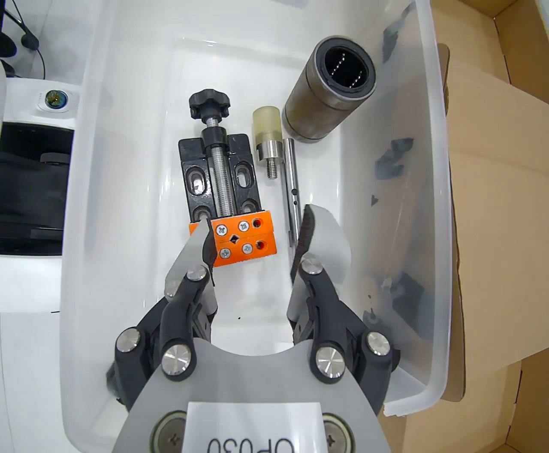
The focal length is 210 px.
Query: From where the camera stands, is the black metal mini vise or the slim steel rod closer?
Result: The black metal mini vise
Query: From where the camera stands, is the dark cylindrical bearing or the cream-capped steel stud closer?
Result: The dark cylindrical bearing
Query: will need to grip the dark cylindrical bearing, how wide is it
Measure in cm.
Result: About 4.8 cm
